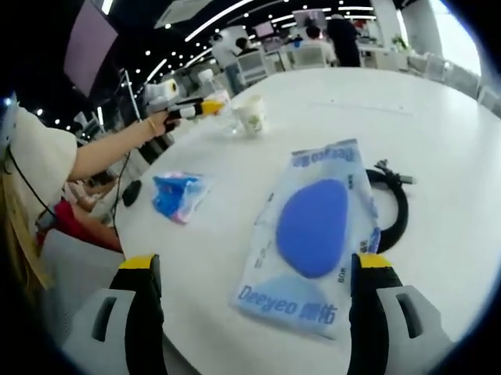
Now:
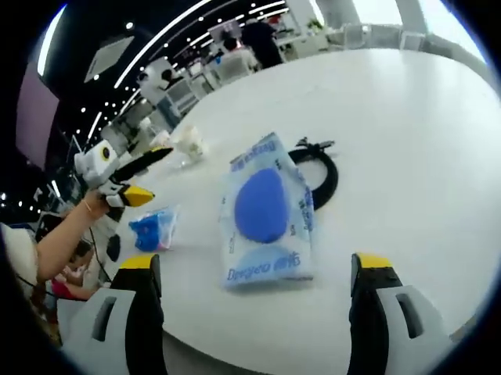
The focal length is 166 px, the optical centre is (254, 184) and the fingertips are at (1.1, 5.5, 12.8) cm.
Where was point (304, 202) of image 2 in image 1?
[367, 245]
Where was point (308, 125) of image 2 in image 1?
[381, 145]
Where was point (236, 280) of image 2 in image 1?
[249, 304]
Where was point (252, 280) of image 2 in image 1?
[269, 315]
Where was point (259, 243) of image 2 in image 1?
[295, 271]
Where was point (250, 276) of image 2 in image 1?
[269, 310]
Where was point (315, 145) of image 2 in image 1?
[396, 175]
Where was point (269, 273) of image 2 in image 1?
[293, 317]
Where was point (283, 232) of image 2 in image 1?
[329, 272]
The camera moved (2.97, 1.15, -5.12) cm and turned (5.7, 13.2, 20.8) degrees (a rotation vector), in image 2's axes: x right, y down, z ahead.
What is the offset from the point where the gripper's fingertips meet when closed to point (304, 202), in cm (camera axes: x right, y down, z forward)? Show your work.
In image 1: (367, 245)
Lens distortion: too large to triangulate
Depth by eye ≈ 18.4 cm
Right of the camera ≈ 5.7 cm
Down from the camera ≈ 2.1 cm
From the fingertips = (right, down, depth) - fingertips = (5.7, 2.1, 18.4) - (1.1, 5.5, 12.8) = (4.6, -3.4, 5.6) cm
Is that point where the fingertips would close? no
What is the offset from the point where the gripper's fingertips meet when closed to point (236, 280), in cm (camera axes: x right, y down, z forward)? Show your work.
In image 1: (249, 304)
Lens distortion: too large to triangulate
Depth by eye ≈ 16.0 cm
Right of the camera ≈ -2.0 cm
Down from the camera ≈ 10.6 cm
From the fingertips = (right, down, depth) - fingertips = (-2.0, 10.6, 16.0) - (1.1, 5.5, 12.8) = (-3.1, 5.1, 3.2) cm
Is that point where the fingertips would close? no
